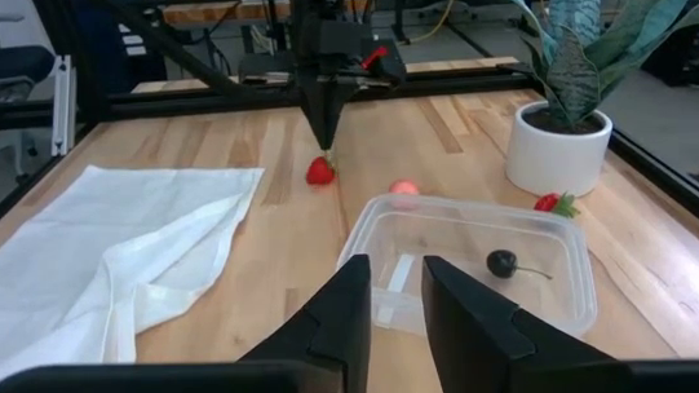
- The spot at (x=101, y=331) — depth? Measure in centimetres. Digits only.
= 31.2
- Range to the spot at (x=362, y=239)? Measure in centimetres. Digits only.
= 33.3
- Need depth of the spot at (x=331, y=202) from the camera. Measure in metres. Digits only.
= 0.464
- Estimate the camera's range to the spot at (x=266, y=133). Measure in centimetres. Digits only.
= 62.0
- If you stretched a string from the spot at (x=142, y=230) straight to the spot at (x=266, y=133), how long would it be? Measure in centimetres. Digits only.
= 24.2
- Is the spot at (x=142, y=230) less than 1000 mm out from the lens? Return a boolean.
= True
